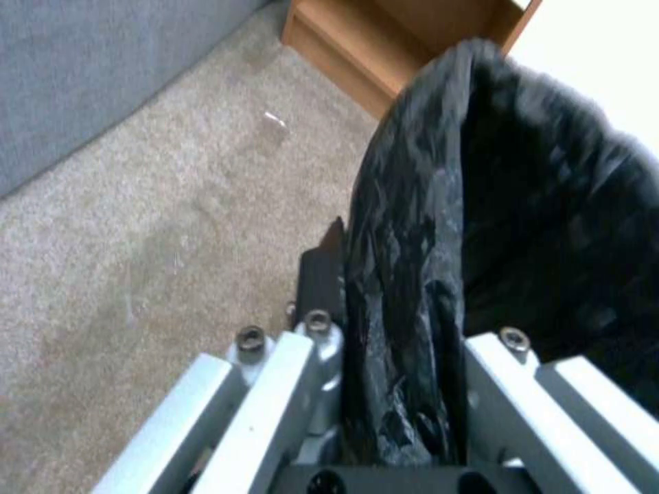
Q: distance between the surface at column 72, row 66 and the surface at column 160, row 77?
0.149m

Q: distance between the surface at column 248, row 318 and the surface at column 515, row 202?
0.304m

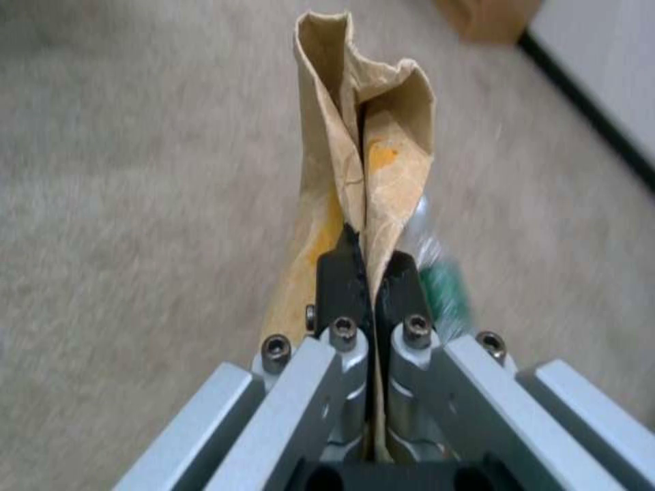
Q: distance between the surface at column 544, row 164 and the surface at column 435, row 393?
0.774m

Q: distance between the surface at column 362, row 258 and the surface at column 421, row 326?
0.031m

